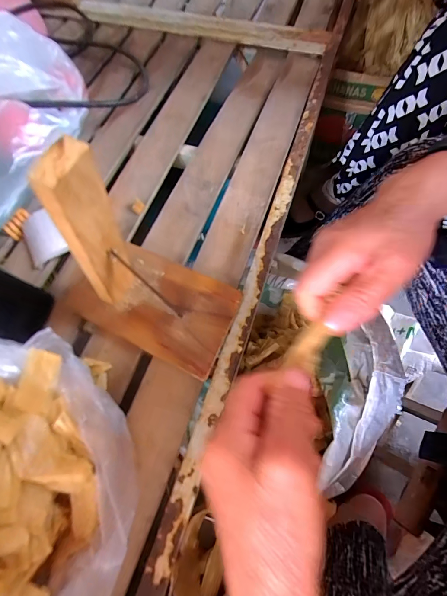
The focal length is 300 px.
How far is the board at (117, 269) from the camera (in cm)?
27.1
